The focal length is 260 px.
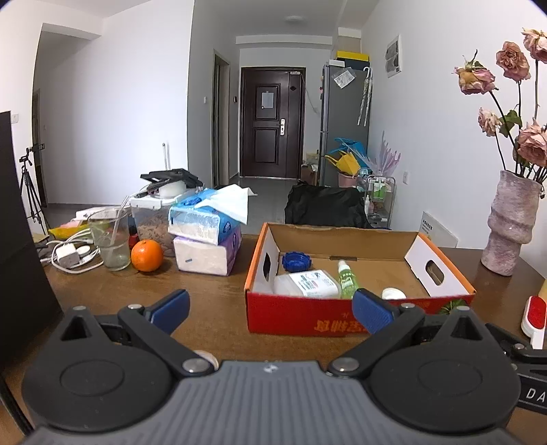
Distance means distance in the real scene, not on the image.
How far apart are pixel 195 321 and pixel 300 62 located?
480.2cm

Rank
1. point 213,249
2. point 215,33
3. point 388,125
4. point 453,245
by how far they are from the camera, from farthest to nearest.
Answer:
1. point 215,33
2. point 388,125
3. point 453,245
4. point 213,249

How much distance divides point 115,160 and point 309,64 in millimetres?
3609

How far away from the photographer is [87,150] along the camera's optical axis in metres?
2.63

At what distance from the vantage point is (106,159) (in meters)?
2.66

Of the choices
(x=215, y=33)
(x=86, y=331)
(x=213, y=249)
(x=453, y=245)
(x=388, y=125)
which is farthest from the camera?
(x=215, y=33)

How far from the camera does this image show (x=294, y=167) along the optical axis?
15.507 feet

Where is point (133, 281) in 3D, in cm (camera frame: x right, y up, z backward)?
(-25.2, -9.8, -41.0)

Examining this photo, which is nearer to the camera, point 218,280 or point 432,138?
point 218,280

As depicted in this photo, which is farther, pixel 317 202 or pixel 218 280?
pixel 317 202

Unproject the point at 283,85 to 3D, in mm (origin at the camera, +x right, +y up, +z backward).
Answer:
(211, 2621, -4172)

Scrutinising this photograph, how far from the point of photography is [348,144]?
250.5 centimetres

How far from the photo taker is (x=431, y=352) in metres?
0.06

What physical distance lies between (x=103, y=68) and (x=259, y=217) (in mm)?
2791

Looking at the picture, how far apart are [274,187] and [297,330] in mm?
3906

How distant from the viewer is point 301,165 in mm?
4681

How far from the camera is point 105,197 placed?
2854 millimetres

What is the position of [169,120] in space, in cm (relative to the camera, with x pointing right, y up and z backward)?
(-111.6, 116.9, -244.5)

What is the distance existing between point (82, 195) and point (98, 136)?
3.048ft

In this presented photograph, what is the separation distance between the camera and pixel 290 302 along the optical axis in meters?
0.29

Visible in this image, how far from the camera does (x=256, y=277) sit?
33.9cm

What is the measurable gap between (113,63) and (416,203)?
11.475ft

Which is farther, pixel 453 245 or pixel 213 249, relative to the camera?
pixel 453 245
